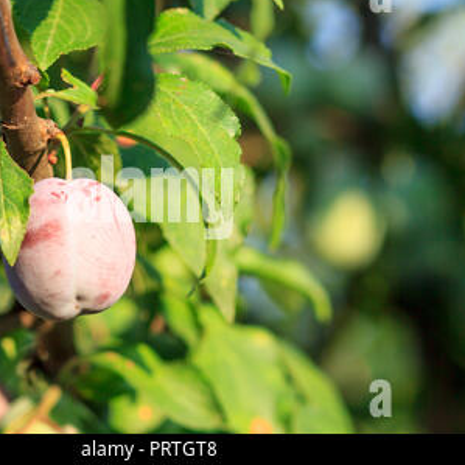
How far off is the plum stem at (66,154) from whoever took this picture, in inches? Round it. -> About 14 inches
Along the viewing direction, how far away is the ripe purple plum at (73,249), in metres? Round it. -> About 0.35 metres
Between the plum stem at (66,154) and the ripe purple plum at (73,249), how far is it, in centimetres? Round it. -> About 3 centimetres
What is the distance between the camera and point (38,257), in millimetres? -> About 345 millimetres
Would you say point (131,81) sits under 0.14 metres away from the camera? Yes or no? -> No
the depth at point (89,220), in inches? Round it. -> About 14 inches
